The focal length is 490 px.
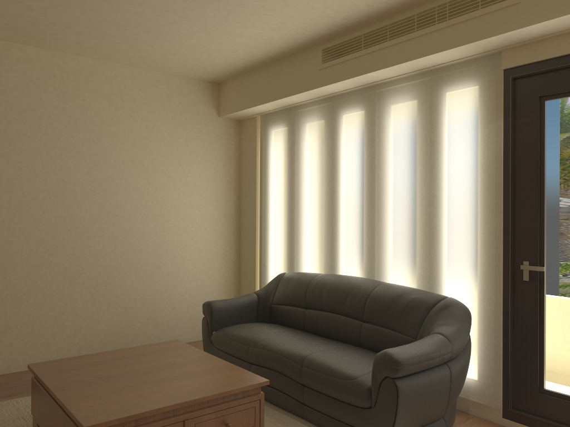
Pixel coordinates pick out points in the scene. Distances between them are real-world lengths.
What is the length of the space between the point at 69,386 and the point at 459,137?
10.1 feet

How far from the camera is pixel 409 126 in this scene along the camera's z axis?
158 inches

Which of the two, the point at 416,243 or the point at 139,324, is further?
the point at 139,324

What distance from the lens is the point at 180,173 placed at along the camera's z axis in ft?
18.1

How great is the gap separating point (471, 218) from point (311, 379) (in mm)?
1619

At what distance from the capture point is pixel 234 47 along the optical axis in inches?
180

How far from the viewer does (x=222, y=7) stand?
3695 mm

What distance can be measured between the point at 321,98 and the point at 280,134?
2.38 feet

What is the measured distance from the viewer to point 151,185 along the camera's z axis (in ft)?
17.4

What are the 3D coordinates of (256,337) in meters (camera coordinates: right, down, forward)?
(-0.23, 1.00, 4.00)

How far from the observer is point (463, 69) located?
3.65m

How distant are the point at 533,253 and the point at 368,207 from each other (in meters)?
1.46

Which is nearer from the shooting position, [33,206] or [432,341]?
[432,341]

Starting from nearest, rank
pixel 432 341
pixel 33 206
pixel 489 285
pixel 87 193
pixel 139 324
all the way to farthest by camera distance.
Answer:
pixel 432 341
pixel 489 285
pixel 33 206
pixel 87 193
pixel 139 324

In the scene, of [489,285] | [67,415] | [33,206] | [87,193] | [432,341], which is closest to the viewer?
[67,415]

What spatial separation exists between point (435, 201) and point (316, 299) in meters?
1.30

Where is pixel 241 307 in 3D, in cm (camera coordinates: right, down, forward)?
(-41, 89, 467)

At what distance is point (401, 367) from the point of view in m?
2.84

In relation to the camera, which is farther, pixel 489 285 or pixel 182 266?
pixel 182 266

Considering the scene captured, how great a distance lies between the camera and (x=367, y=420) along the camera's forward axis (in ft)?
9.81

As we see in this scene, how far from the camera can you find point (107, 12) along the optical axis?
12.5 ft

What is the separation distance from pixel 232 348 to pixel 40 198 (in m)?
2.30

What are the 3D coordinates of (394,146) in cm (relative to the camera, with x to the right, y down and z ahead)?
(92, -56, 414)
